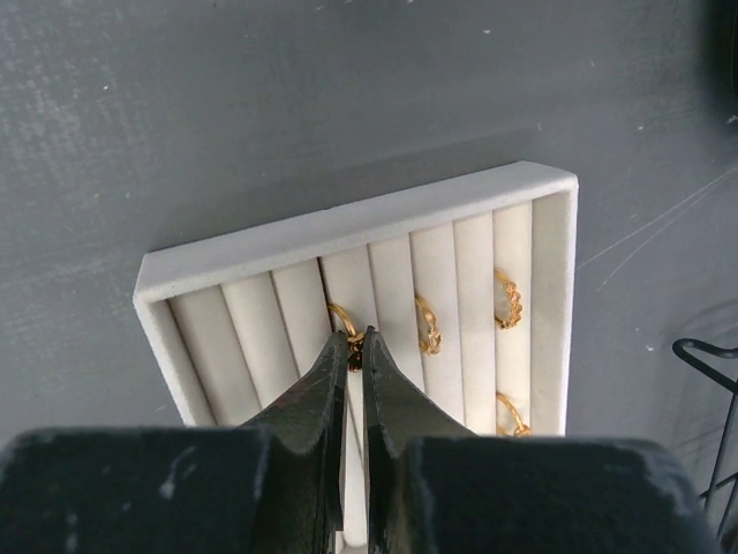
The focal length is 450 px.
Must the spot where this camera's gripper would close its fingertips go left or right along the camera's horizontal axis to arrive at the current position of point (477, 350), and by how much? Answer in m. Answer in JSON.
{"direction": "right", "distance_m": 0.045}

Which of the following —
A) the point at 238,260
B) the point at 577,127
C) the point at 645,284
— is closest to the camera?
the point at 238,260

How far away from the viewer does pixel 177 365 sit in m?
0.126

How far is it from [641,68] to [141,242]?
0.186 meters

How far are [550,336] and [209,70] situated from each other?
145mm

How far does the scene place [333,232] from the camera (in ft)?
0.419

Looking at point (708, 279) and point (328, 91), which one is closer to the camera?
point (328, 91)

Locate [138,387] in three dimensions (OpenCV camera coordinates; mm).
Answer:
(-76, 35, 148)

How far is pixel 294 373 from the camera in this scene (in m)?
0.149

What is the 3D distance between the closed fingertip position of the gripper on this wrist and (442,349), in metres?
0.034

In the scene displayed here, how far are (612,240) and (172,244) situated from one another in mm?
176

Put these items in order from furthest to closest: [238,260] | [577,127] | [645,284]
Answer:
[645,284], [577,127], [238,260]

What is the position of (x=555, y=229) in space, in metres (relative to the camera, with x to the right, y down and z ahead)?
(0.063, -0.017, 0.151)

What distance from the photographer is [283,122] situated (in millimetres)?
133

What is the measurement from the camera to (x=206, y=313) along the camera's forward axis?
131 millimetres

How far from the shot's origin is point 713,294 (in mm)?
235

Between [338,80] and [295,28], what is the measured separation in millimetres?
18

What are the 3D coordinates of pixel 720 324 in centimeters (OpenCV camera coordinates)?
(19.4, 2.4, 24.7)

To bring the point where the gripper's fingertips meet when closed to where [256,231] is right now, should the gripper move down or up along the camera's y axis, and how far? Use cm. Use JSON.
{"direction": "up", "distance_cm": 3.5}

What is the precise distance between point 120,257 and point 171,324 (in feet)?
0.087

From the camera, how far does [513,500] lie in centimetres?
3.1

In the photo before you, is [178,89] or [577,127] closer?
[178,89]

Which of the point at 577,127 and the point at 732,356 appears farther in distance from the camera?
the point at 732,356

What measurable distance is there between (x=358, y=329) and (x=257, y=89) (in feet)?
0.259

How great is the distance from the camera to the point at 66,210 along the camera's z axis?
122mm

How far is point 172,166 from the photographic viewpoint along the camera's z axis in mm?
127

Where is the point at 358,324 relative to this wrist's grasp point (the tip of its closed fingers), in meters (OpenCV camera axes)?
(0.000, -0.006, 0.000)
